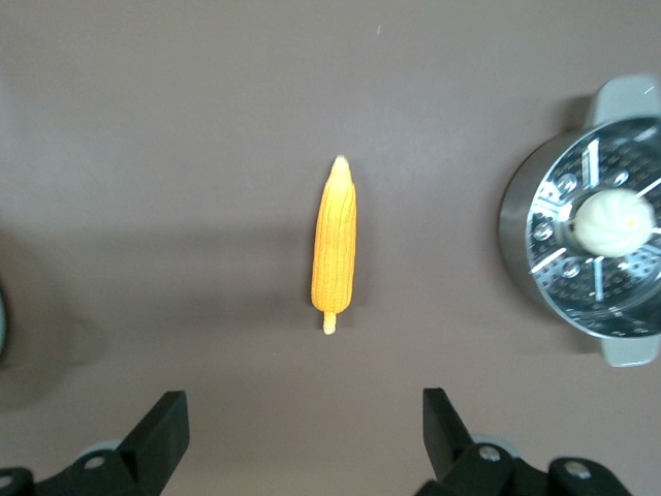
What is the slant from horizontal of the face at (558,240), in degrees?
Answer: 1
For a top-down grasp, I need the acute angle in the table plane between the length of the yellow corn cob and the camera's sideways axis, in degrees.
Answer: 86
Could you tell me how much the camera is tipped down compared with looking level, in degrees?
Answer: 81
